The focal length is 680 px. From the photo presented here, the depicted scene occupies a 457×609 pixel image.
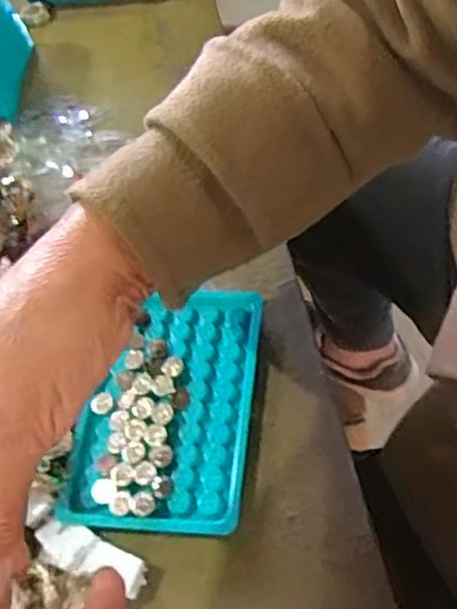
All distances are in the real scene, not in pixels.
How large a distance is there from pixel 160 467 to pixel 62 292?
157 millimetres

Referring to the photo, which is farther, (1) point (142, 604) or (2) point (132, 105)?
(2) point (132, 105)

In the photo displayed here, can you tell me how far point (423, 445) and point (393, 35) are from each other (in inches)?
10.71

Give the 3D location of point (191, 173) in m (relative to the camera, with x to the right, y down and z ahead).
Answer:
(-0.014, -0.053, 0.266)

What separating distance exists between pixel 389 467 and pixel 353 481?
115 millimetres

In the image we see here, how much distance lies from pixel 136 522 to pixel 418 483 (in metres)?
0.19

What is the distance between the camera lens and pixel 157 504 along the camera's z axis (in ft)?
1.21

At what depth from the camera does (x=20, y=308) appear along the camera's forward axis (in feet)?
0.79

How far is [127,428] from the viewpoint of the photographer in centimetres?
38.6

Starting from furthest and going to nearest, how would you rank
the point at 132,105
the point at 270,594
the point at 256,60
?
1. the point at 132,105
2. the point at 270,594
3. the point at 256,60

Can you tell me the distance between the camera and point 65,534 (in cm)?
37.2

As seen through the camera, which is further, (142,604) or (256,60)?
(142,604)

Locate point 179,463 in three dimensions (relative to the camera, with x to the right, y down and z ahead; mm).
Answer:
(-23, 80, 376)

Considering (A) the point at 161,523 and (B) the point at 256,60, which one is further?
(A) the point at 161,523

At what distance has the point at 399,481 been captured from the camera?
46.4 centimetres

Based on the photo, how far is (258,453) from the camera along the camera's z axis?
1.241ft

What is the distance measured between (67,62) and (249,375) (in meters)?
0.30

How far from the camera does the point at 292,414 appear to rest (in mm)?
382

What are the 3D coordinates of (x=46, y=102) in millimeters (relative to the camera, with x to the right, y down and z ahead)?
(-136, -155, 512)

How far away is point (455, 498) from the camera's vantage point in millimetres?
440

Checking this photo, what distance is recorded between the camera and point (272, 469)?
0.37 metres

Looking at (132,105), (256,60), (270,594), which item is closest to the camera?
(256,60)

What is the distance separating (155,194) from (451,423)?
0.880 ft
